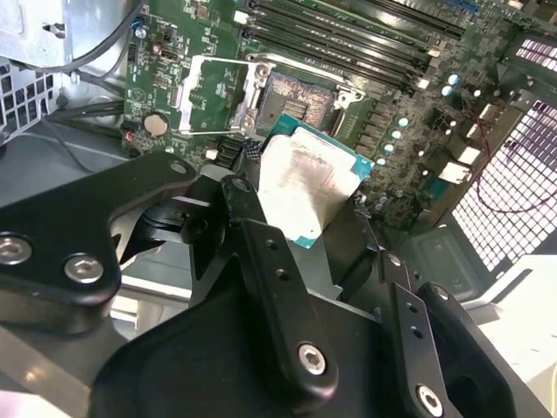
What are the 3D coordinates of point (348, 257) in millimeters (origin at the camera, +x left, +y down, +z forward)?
(-26, 18, 129)

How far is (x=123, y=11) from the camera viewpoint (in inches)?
10.66

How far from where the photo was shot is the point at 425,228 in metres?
0.340

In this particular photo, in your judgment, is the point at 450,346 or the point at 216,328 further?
the point at 450,346

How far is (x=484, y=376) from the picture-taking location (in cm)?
9.0

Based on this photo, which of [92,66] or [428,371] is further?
[92,66]

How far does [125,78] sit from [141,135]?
51mm

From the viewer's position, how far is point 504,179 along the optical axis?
268mm

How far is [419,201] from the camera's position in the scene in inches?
13.47

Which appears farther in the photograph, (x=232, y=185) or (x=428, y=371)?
(x=232, y=185)

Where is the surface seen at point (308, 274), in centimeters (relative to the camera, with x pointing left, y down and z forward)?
(-2.5, 5.4, 28.7)

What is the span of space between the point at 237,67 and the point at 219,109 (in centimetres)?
4.0

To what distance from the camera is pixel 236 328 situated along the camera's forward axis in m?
0.069

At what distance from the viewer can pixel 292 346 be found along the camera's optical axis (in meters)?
0.062

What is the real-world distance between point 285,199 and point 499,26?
242 millimetres

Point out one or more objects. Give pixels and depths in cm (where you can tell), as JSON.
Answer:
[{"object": "cpu cover", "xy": [212, 91], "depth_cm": 29.4}, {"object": "thin wire locking lever", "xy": [203, 132]}]

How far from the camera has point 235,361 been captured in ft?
0.208

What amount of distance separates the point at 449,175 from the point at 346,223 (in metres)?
0.206
